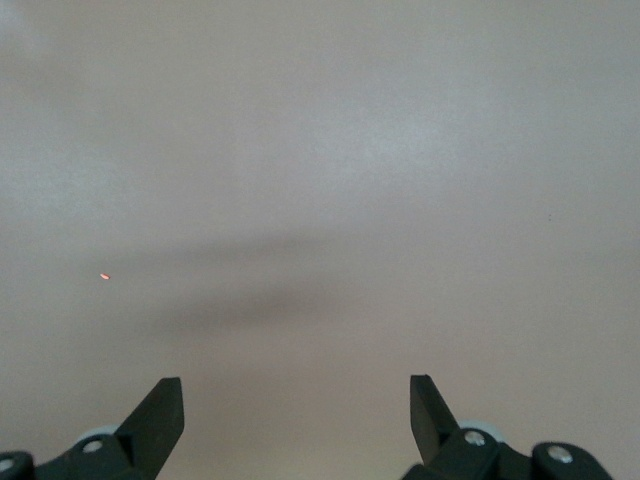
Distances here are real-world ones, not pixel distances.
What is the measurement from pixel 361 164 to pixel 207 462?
566 millimetres

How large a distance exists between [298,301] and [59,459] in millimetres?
520

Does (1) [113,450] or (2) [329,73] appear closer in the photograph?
(1) [113,450]

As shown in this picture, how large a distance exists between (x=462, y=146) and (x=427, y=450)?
52.8 centimetres

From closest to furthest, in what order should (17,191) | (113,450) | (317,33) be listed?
(113,450)
(317,33)
(17,191)

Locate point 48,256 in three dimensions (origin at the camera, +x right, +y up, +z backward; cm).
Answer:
(-44.4, -2.4, -62.0)

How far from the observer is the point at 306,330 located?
626 millimetres

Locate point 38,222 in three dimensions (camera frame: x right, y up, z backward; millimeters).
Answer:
(-455, 31, -613)

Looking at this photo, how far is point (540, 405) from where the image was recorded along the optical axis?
2.077 ft

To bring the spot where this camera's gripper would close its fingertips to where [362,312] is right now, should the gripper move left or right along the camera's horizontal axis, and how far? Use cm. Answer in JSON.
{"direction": "right", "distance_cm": 7.5}

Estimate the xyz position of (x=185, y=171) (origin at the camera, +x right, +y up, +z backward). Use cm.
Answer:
(-21.2, 10.8, -59.6)

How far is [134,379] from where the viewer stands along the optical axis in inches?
25.40

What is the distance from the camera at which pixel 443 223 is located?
59.7 centimetres

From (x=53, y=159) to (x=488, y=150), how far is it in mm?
671

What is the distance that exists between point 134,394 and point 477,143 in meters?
0.688

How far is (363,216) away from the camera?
59.9 cm

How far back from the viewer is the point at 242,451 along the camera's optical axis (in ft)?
2.159

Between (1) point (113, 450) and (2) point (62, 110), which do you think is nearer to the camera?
(1) point (113, 450)

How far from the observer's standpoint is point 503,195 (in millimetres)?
589

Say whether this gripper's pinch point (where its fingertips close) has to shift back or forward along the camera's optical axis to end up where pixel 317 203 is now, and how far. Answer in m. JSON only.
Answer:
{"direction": "forward", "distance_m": 0.434}

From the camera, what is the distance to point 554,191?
0.586m

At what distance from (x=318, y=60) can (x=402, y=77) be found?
0.127m

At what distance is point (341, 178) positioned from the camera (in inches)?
23.29

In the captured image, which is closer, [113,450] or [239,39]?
[113,450]

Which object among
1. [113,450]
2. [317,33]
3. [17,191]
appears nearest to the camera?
[113,450]

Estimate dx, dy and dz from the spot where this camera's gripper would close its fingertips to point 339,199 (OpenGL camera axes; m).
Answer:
(0.037, 0.124, -0.432)

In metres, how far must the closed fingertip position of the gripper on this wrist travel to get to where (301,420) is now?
0.541
